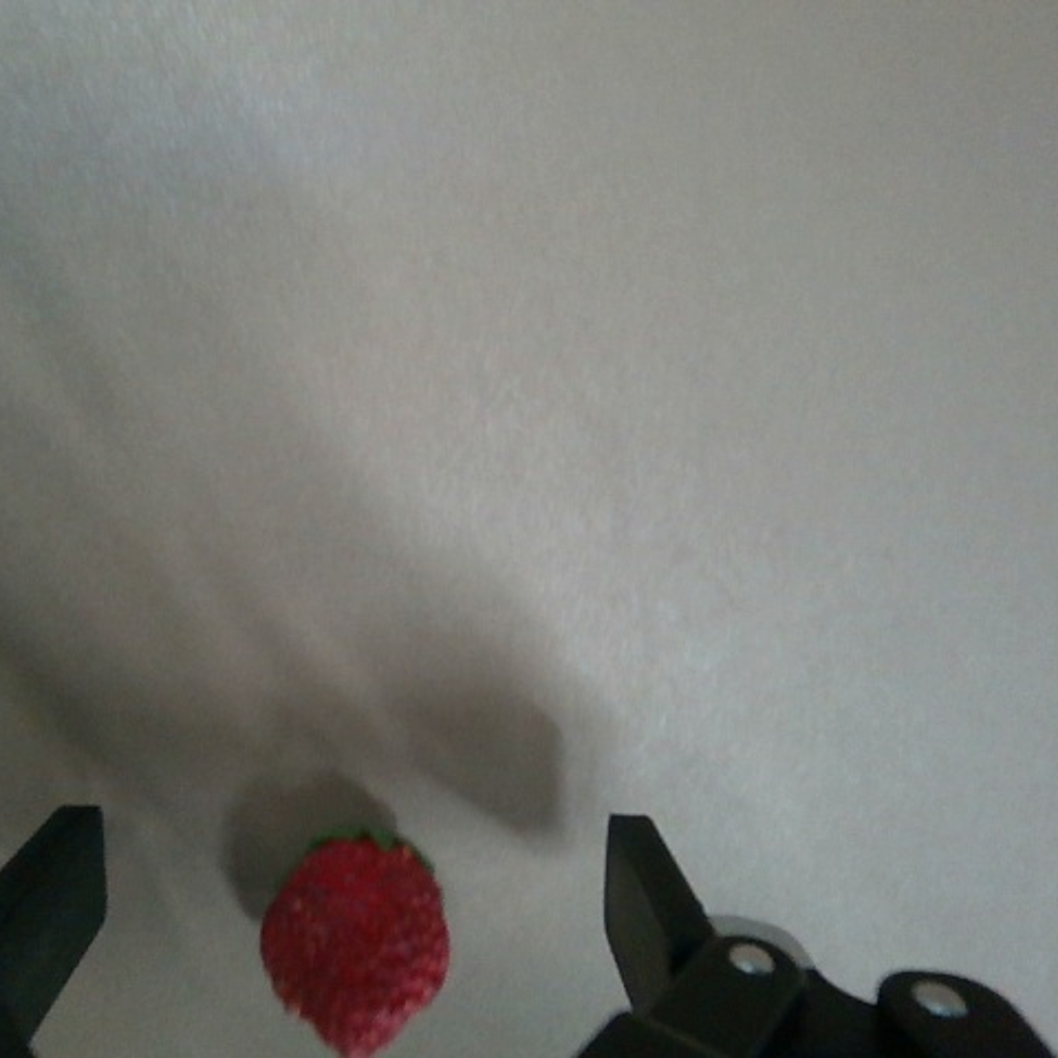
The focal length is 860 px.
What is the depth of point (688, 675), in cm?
15.7
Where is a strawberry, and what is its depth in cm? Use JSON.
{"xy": [351, 926], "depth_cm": 13.9}
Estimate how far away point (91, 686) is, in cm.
14.6
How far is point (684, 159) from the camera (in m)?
0.143
